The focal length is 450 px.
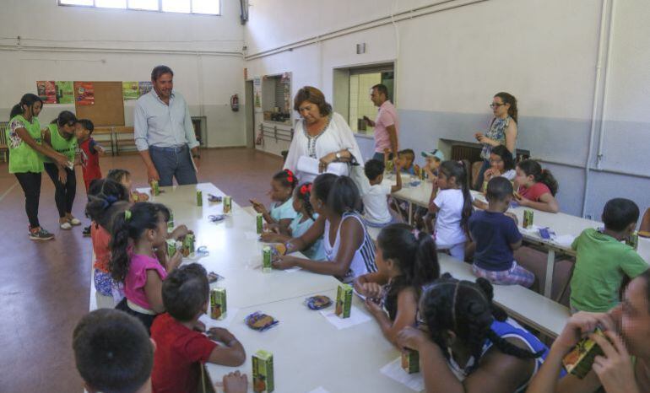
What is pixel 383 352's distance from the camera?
1.61 meters

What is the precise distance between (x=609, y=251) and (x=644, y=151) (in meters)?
2.56

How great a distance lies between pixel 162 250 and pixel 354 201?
110cm

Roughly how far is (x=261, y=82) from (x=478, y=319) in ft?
39.4

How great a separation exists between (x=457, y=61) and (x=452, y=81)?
0.26 m

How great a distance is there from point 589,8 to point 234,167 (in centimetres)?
757

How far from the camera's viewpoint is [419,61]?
664 centimetres

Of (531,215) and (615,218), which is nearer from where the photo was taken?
(615,218)

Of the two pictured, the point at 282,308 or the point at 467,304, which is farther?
the point at 282,308

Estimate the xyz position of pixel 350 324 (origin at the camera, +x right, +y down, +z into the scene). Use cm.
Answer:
(10, 51, 180)

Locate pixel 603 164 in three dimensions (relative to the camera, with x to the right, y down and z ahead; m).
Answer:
(2.77, -0.31, 4.49)

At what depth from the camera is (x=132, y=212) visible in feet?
6.91

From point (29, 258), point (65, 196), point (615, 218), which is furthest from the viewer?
point (65, 196)

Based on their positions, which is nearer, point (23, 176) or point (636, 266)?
point (636, 266)

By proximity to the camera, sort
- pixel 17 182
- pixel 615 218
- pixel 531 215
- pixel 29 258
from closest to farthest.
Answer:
pixel 615 218, pixel 531 215, pixel 29 258, pixel 17 182

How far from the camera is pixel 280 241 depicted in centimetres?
291

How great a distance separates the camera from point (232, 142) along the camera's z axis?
14.2 m

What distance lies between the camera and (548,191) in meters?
3.92

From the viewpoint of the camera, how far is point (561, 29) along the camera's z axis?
4.70 metres

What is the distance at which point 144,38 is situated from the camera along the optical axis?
1253 cm

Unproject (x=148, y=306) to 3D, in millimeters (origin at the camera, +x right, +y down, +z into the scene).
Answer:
(-806, 502, 2062)

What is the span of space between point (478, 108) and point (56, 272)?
201 inches

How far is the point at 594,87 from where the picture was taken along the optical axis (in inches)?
176
